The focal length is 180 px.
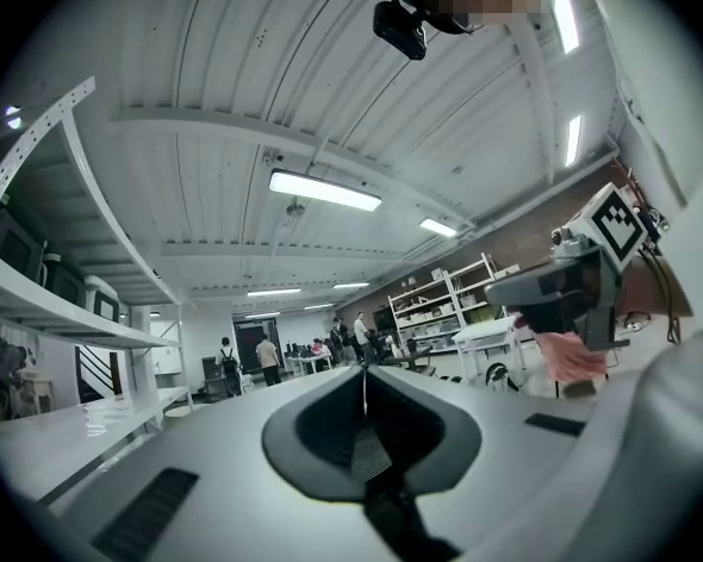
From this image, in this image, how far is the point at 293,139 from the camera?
116.7 cm

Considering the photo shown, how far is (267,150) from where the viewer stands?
4.442 feet

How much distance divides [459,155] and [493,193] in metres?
1.62

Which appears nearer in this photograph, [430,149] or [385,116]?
[385,116]

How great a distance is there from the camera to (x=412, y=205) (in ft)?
8.92

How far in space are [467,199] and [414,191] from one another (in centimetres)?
153.6

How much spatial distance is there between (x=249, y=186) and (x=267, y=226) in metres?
0.79

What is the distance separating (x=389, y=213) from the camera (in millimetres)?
2832

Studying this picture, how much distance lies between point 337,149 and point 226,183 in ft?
3.95

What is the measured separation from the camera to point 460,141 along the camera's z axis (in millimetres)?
1572

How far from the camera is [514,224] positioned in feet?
10.19

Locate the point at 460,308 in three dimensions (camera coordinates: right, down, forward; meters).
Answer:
(2.524, 0.658, 3.740)

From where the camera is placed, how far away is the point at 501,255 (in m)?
3.40

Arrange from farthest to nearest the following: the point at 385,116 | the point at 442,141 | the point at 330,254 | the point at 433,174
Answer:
1. the point at 330,254
2. the point at 433,174
3. the point at 442,141
4. the point at 385,116

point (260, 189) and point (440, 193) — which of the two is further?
point (440, 193)

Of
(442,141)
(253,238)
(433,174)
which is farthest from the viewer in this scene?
(253,238)

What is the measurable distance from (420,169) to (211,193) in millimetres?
2489

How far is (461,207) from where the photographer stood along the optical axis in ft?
9.89

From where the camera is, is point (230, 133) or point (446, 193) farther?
point (446, 193)

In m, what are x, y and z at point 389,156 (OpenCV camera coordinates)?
(0.410, -1.395, 1.738)

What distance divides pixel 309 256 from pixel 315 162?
202.3 centimetres

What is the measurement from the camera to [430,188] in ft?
7.77

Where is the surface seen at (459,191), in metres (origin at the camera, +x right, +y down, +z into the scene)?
(1.785, -1.503, 2.512)
